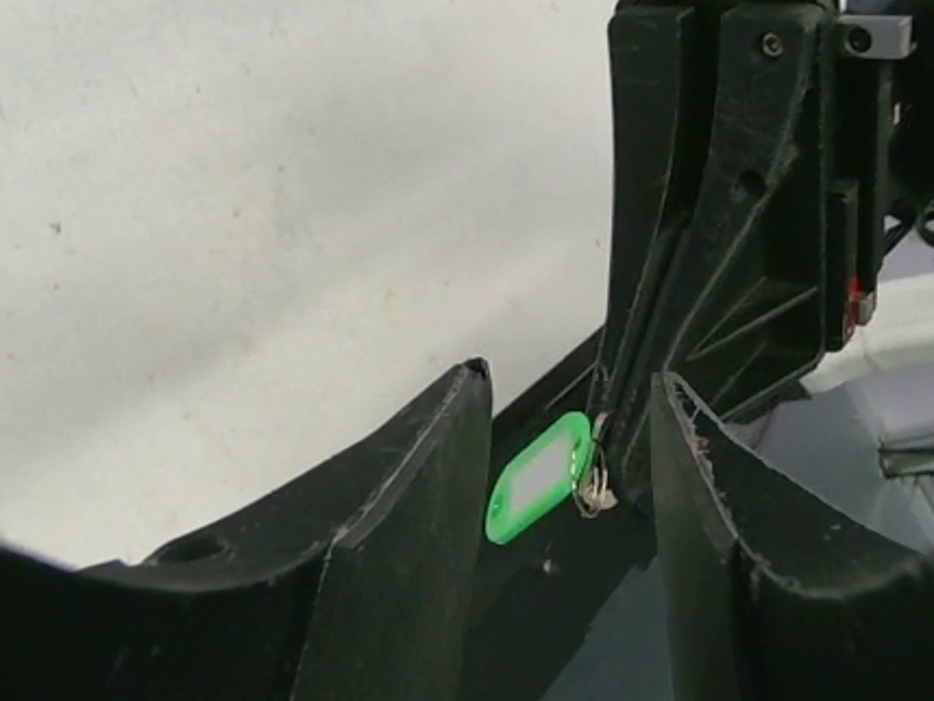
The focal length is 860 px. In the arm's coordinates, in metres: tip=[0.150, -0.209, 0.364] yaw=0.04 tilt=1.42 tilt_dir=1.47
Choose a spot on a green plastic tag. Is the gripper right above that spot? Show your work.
Green plastic tag: at (547, 471)
Spot straight below the gripper: (41, 579)
Gap right in the image ≈ 0.035 m
Gap up in the image ≈ 0.001 m
Image right, in the arm's axes = (cos(yaw), sin(yaw)) = (cos(0.04), sin(0.04)) = (0.999, 0.040)
Image up, in the arm's axes = (-sin(yaw), cos(yaw)) = (-0.040, 0.999)
Move = gap right * image right + gap up * image up = 0.035 * (0.999, 0.040) + 0.001 * (-0.040, 0.999) = (0.035, 0.002) m
Target = tip + move = (0.150, -0.209) + (0.035, 0.002) = (0.185, -0.207) m
Distance to move = sqrt(0.035^2 + 0.002^2) = 0.035 m
Lined up (within 0.02 m)? 0.035 >= 0.02, so no
